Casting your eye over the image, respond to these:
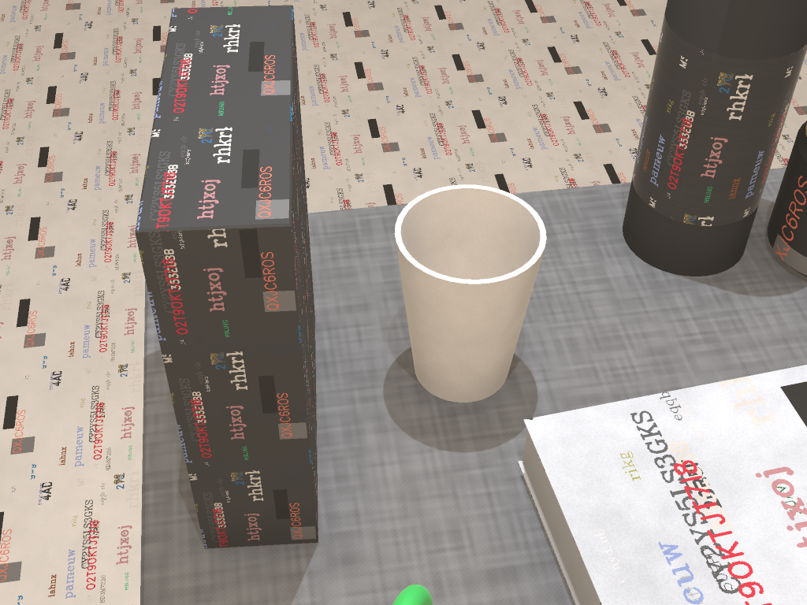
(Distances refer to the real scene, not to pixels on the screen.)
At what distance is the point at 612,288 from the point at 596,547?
0.678ft

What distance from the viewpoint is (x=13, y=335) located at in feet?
4.870

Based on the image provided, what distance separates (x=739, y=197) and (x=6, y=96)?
159.5 cm

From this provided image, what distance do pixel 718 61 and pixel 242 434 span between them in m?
0.305

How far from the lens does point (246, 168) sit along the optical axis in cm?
39.5

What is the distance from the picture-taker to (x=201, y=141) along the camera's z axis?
40.7cm

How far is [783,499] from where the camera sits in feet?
1.613

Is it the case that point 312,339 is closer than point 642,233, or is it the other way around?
point 312,339

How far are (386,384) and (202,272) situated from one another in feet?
0.708

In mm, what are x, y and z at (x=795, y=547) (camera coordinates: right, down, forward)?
(173, 108, 474)

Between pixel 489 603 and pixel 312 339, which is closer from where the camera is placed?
pixel 489 603

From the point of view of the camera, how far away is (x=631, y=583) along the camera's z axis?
460 millimetres

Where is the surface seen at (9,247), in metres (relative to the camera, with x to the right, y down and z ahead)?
(-0.591, -0.082, 1.613)

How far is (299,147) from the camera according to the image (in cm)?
47.8

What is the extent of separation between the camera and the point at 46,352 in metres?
1.462

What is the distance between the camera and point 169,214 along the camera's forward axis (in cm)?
37.6

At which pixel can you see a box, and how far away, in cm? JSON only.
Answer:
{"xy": [235, 272], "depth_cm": 38.7}

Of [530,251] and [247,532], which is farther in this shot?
[530,251]
